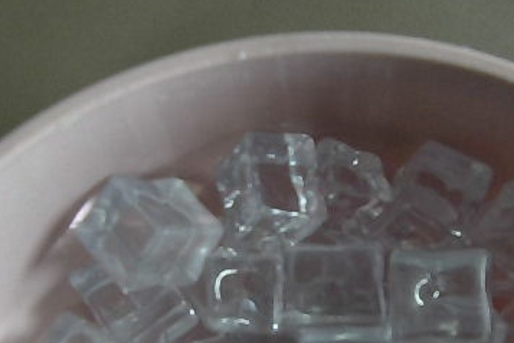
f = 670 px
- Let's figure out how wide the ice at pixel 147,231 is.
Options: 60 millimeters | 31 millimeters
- 31 millimeters
